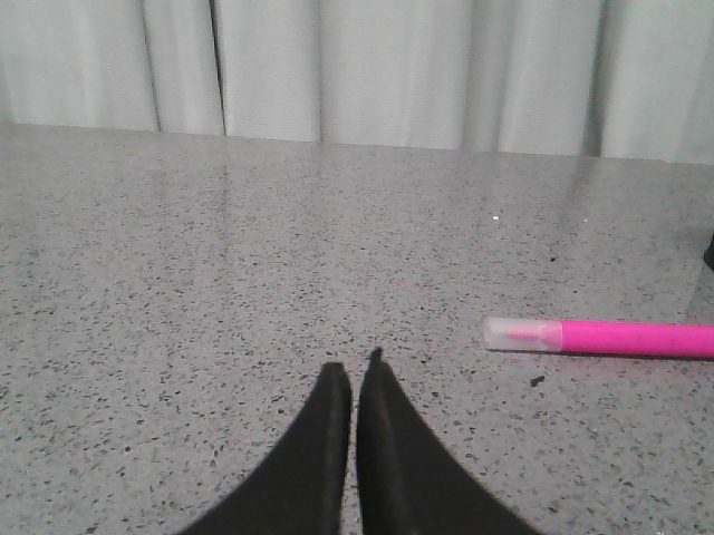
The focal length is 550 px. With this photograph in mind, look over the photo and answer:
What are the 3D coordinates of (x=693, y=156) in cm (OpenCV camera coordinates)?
(36.7, -9.7, 60.8)

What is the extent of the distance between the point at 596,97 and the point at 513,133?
10.1cm

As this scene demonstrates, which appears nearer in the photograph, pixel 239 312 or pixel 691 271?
pixel 239 312

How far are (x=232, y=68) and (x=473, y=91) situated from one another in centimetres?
26.1

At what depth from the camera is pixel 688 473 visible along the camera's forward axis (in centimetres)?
20.6

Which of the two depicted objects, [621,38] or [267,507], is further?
[621,38]

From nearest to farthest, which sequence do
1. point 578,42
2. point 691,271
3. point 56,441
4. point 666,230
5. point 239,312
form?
point 56,441 → point 239,312 → point 691,271 → point 666,230 → point 578,42

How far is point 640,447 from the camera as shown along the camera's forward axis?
0.217 metres

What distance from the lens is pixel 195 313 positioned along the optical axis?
0.289 meters

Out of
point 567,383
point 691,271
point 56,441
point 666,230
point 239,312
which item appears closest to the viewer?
point 56,441

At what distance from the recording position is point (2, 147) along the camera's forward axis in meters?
0.540

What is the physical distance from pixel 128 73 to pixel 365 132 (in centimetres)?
25.7

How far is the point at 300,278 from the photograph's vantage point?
0.328m

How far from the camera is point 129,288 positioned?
310mm

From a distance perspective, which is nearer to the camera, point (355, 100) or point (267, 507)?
point (267, 507)

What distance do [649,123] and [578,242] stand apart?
0.284 metres

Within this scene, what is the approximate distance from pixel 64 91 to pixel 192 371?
1.570 ft

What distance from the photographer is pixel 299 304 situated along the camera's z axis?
30.0 cm

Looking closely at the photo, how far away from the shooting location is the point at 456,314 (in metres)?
0.299

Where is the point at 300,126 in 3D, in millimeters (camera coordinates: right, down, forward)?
(-63, -131, 606)

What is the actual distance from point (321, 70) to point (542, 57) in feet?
0.758

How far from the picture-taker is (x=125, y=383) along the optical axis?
0.238m

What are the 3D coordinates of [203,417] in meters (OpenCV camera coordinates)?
(-0.062, 0.069, 0.221)
